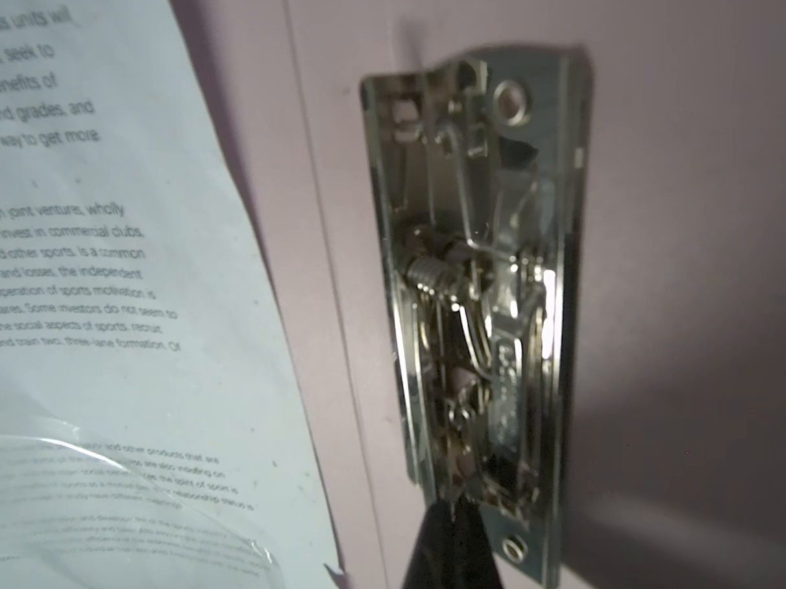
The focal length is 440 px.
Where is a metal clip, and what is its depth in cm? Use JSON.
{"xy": [474, 127], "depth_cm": 6.5}
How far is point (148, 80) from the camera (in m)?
0.093
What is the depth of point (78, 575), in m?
0.214
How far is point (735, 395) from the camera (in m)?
0.063
